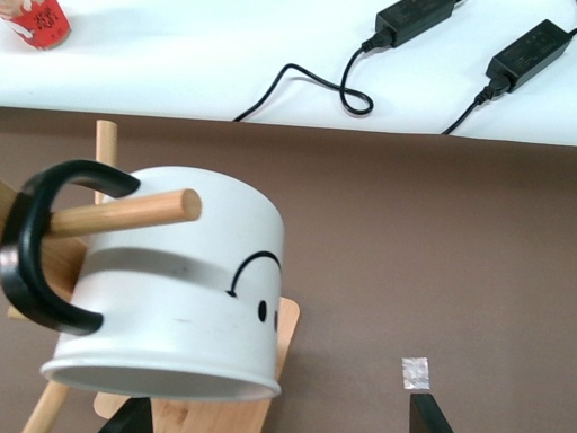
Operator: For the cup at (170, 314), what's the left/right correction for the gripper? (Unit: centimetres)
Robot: Left: 4.0 cm
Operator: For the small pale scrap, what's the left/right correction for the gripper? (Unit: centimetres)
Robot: Right: 11.2 cm
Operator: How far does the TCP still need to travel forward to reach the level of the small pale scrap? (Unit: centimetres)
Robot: 25.2 cm
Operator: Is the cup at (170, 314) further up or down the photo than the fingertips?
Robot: Up
